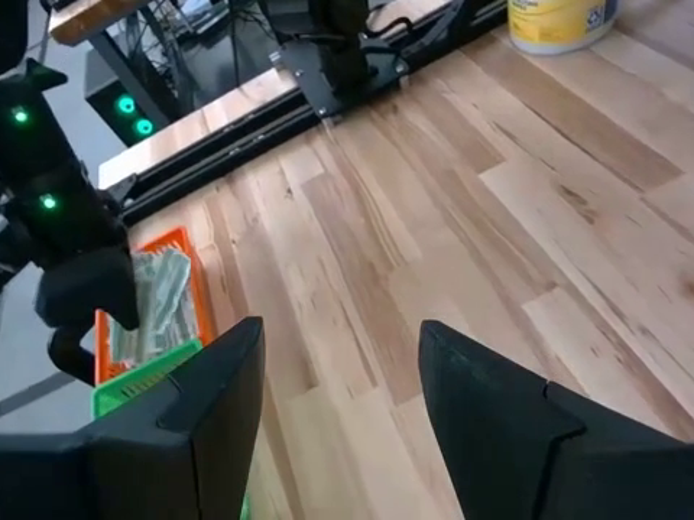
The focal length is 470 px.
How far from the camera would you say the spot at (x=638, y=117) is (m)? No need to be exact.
0.46
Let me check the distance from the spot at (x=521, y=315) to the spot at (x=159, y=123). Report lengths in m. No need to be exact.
1.55
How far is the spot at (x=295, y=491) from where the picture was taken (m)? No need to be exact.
0.36
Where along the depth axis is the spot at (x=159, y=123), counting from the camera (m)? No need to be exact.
1.60
